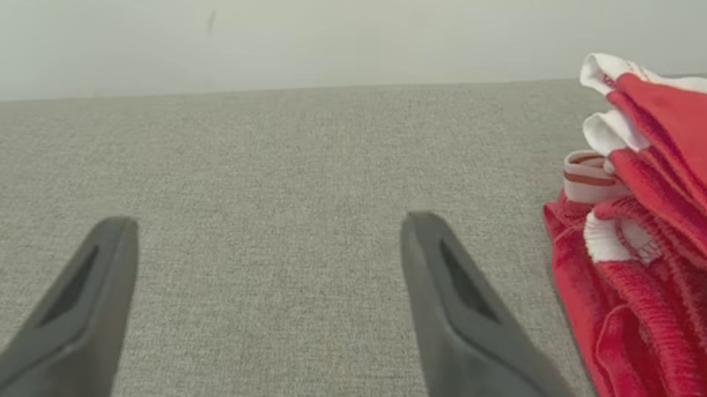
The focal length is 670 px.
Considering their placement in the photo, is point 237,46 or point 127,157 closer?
point 127,157

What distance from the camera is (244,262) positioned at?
28.4 cm

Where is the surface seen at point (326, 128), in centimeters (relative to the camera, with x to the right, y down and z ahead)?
(-1.7, -4.1, 39.0)

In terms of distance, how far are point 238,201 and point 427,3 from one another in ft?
1.05

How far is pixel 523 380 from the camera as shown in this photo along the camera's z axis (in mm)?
83

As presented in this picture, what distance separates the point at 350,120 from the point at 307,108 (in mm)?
34

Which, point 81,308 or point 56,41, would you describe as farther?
point 56,41

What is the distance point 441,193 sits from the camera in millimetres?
327

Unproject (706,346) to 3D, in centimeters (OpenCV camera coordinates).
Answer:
(10.4, 4.4, 20.5)

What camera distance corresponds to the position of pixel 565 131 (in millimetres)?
386

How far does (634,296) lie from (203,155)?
0.23m

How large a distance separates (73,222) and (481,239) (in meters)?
0.19

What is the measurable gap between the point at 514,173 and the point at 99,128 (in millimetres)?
244

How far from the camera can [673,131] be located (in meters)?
0.22

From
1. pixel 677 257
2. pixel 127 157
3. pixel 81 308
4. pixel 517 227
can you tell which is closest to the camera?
pixel 81 308

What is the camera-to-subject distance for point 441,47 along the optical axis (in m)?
0.59

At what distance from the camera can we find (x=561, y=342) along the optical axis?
25.0 centimetres

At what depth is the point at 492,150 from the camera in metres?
0.36

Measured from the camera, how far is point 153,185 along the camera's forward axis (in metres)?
0.33

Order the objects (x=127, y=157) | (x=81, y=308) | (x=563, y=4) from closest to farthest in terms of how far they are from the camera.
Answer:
1. (x=81, y=308)
2. (x=127, y=157)
3. (x=563, y=4)

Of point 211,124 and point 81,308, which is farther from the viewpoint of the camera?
point 211,124

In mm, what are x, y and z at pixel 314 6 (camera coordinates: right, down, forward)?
(-35, -163, 569)

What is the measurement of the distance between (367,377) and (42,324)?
167 millimetres
